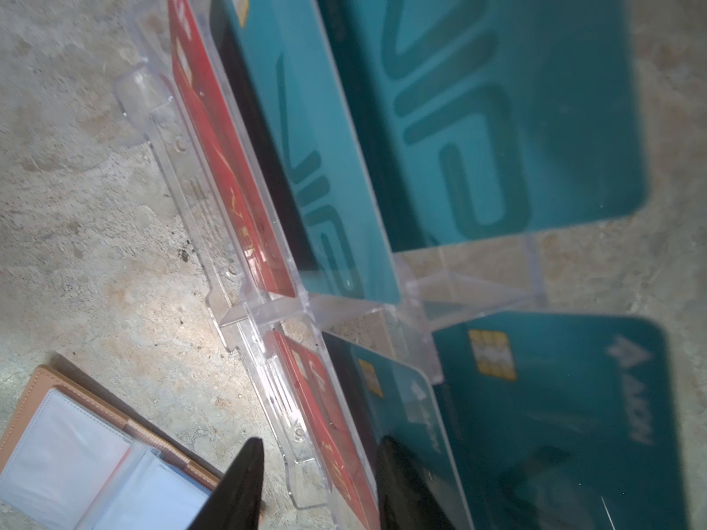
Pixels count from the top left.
[request] How far into the scene is the spot at [184, 445], counting from the camera in centimeters?
[reply] 16.7 cm
[request] From where this photo was taken, how far away is the spot at [390, 498] in centimeters?
[reply] 7.3 cm
[request] Who's closer to the camera, the spot at [617, 254] or the spot at [106, 153]?
[reply] The spot at [106, 153]
